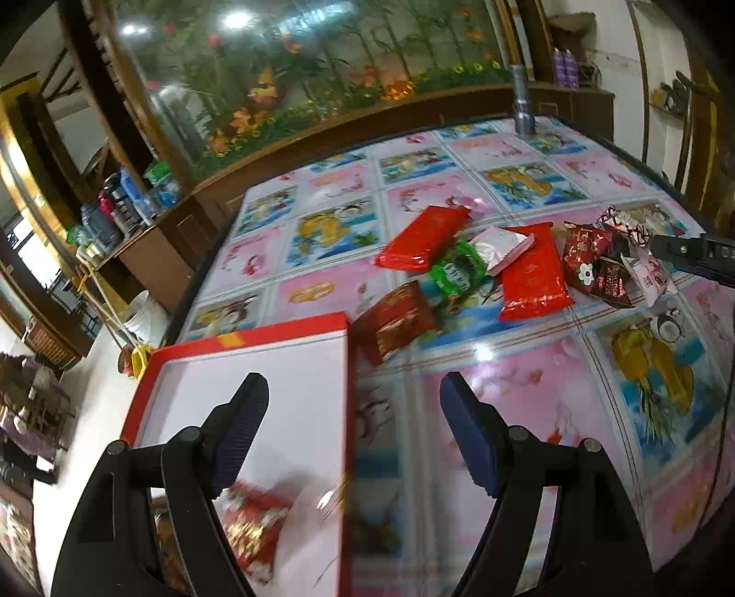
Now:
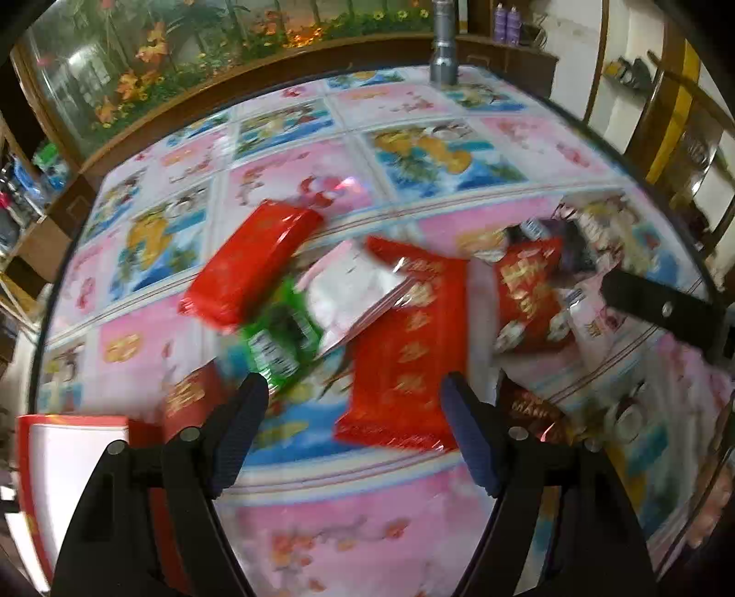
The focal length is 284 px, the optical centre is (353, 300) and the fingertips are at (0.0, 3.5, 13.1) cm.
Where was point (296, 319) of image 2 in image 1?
[469, 258]
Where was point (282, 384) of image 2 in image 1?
[460, 294]
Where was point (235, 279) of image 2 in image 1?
[424, 244]
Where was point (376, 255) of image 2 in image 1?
[510, 230]
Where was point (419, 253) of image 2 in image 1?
[531, 230]
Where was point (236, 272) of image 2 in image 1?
[423, 240]
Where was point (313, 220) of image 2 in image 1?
[464, 218]
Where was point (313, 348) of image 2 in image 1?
[480, 274]
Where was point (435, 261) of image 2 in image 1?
[541, 234]
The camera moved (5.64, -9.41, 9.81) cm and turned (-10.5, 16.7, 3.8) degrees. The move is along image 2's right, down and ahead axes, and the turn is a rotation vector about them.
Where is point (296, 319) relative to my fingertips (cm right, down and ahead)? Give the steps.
In image 1: (469, 258)
Lens distortion: small
With the camera's turn undone = (469, 258) rotated by (10.5, -16.7, -3.8) degrees = (379, 203)
Parallax in y = 203 - 319 = -116 px
Pixels from centre = 203 - 300 = -97 px
Depth = (focal length * move down - pixels from centre * move ahead) / parallax = (284 * (-9.41) - (-97) * 9.81) / (-116) = (-2672.44 - (-951.57)) / (-116) = -1720.87 / (-116) = 14.8 cm
Right of the camera = (x - centre x) * depth / focal length = (296 - 353) * 14.8 / 284 = -3.0 cm
Down from the camera = (y - centre y) * depth / focal length = (319 - 300) * 14.8 / 284 = 1.0 cm
From the fingertips = (right, down, depth) - fingertips = (-3.0, 1.0, 14.8) - (0.0, 3.5, 13.1) = (-3.0, -2.5, 1.7) cm
Would closing now pinch that exact spot? no
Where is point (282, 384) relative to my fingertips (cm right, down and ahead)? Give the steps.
In image 1: (460, 294)
Lens distortion: small
With the camera's turn undone = (460, 294) rotated by (10.5, -16.7, -3.8) degrees = (371, 239)
Parallax in y = 239 - 384 = -145 px
Pixels from centre = 239 - 300 = -61 px
Depth = (focal length * move down - pixels from centre * move ahead) / parallax = (284 * (-9.41) - (-61) * 9.81) / (-145) = (-2672.44 - (-598.41)) / (-145) = -2074.03 / (-145) = 14.3 cm
Right of the camera ≈ -3.8 cm
Down from the camera ≈ 4.4 cm
From the fingertips = (right, down, depth) - fingertips = (-3.8, 4.4, 14.3) - (0.0, 3.5, 13.1) = (-3.8, 0.9, 1.2) cm
Would closing now pinch that exact spot? maybe
